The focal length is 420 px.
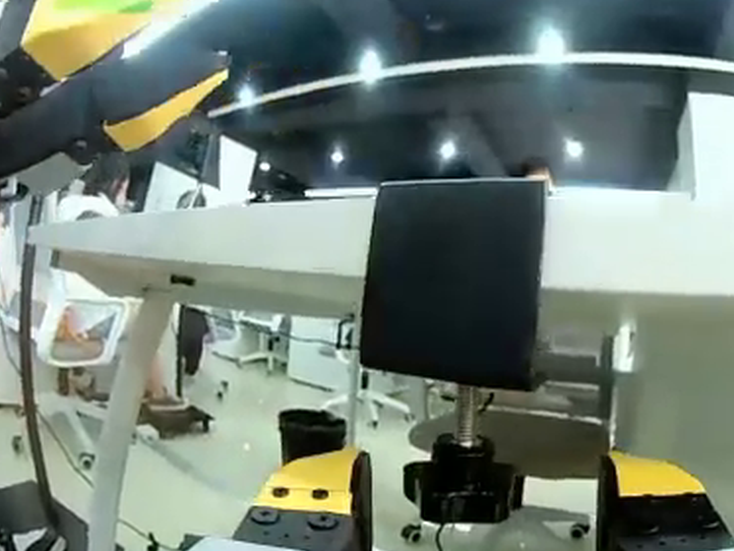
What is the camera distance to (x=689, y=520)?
5.3cm

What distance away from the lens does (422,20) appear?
272.3 centimetres

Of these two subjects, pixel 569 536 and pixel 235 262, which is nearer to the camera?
pixel 235 262

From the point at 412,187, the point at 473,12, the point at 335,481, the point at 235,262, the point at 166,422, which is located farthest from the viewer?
the point at 473,12

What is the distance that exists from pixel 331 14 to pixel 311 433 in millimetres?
2944

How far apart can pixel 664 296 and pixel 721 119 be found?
3.40m

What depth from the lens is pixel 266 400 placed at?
97.30 inches

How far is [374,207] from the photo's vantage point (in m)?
0.13

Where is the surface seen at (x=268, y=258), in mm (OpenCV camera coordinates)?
(-37, -6, 151)

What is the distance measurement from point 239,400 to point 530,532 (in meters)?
1.86

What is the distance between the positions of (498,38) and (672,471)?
3.32 metres

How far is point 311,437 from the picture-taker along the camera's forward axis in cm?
139.1

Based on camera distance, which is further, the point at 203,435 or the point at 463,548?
the point at 203,435

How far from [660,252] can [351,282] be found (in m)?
0.09

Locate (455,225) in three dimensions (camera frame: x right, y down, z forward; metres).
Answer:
(0.024, -0.013, 0.109)

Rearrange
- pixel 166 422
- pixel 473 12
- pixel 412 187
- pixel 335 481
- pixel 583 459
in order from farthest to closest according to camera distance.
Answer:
pixel 473 12, pixel 166 422, pixel 583 459, pixel 412 187, pixel 335 481

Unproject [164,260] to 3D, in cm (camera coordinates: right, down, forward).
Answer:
(-10.7, -0.6, 19.8)

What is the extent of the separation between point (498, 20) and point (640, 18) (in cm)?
104.7

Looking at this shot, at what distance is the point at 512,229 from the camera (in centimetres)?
10.1

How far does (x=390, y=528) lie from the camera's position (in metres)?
1.14

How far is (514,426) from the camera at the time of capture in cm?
97.3

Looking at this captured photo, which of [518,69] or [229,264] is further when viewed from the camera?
[518,69]

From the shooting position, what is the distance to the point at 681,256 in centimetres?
7.9
